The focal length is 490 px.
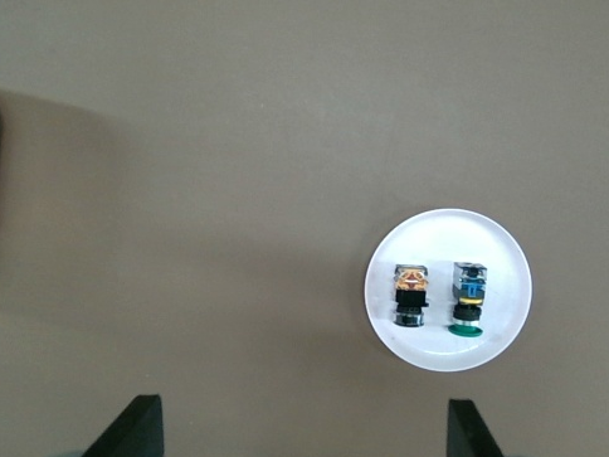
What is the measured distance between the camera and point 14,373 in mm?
616

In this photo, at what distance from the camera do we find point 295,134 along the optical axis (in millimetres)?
551

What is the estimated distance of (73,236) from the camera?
1.940ft

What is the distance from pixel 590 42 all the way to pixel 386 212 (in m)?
0.287

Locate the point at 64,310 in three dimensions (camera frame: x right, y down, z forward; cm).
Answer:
(-28.5, 9.8, 60.1)

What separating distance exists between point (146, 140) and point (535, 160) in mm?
439

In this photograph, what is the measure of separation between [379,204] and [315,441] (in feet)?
0.959

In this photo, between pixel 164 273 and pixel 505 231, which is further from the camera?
pixel 164 273

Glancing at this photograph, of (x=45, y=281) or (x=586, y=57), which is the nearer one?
(x=586, y=57)

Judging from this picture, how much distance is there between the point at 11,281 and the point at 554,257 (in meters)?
0.637

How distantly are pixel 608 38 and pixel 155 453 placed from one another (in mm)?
583

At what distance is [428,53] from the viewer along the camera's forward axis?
526 millimetres

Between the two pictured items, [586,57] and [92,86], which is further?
[92,86]

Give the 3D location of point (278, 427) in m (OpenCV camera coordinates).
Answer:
(-0.030, 0.238, 0.582)

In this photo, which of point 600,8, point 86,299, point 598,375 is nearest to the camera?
point 600,8

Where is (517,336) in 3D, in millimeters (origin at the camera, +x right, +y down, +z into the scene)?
(246, 125, 541)

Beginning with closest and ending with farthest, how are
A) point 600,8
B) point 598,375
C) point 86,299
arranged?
point 600,8
point 598,375
point 86,299

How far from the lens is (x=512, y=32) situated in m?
0.513

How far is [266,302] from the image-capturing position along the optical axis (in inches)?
22.51

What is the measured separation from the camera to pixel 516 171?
20.69 inches

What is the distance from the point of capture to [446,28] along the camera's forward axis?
52.1 centimetres

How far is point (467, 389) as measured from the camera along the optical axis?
0.553 m

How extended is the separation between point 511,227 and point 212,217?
0.341 m
